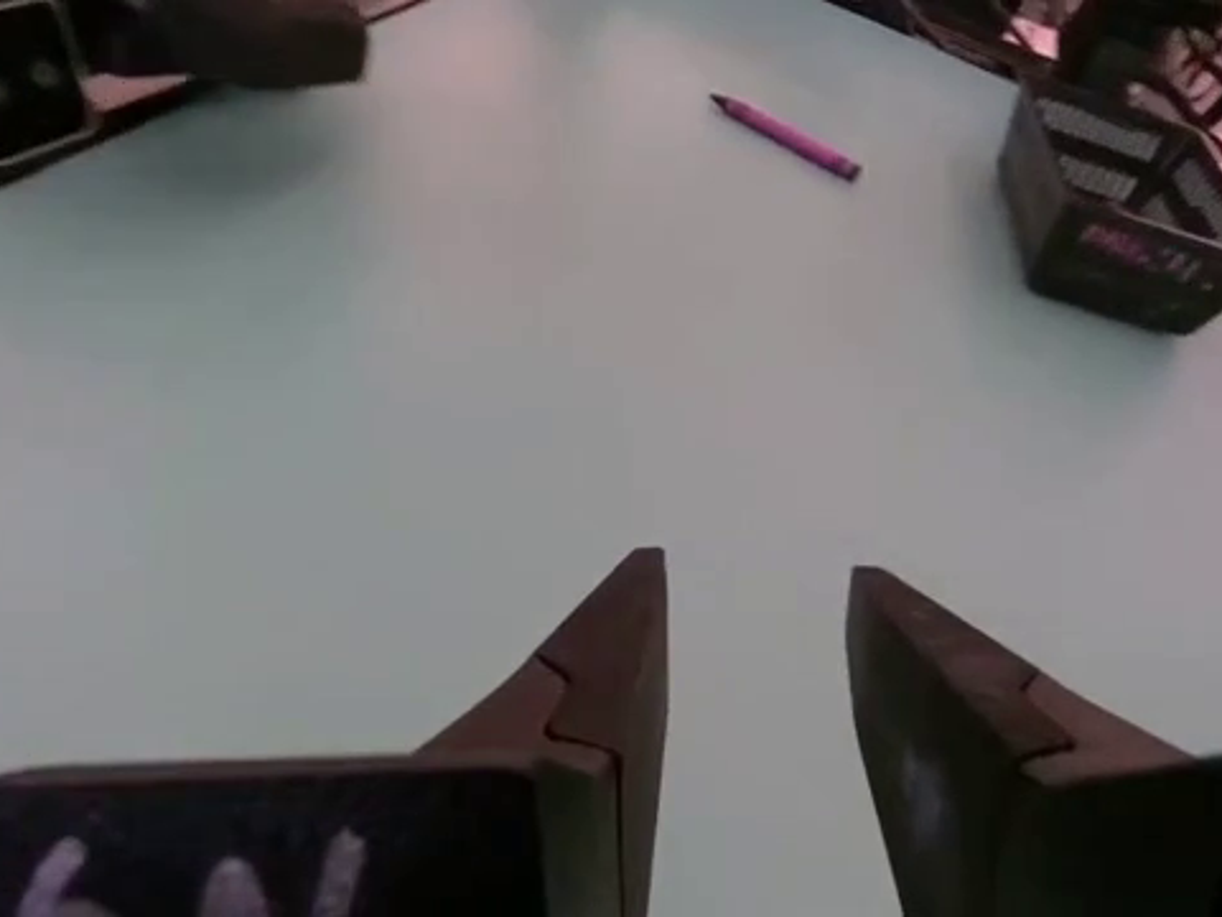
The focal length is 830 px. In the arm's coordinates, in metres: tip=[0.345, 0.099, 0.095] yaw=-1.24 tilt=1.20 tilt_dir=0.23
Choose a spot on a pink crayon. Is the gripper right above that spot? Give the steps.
Pink crayon: at (739, 110)
Spot straight below the gripper: (627, 860)
Error right in the image ≈ 0.033 m
Error up in the image ≈ 0.374 m
Image right, in the arm's axes = (cos(yaw), sin(yaw)) = (cos(-1.24), sin(-1.24)) = (0.325, -0.946)
Image up, in the arm's axes = (-sin(yaw), cos(yaw)) = (0.946, 0.325)
Move = error right × image right + error up × image up = 0.033 × (0.325, -0.946) + 0.374 × (0.946, 0.325) = (0.365, 0.090) m
Goal = tip + move = (0.345, 0.099) + (0.365, 0.090) = (0.710, 0.189) m
Distance to move = √(0.365² + 0.090²) = 0.376 m
Lined up (within 0.02 m)? 0.376 ≥ 0.02, so no
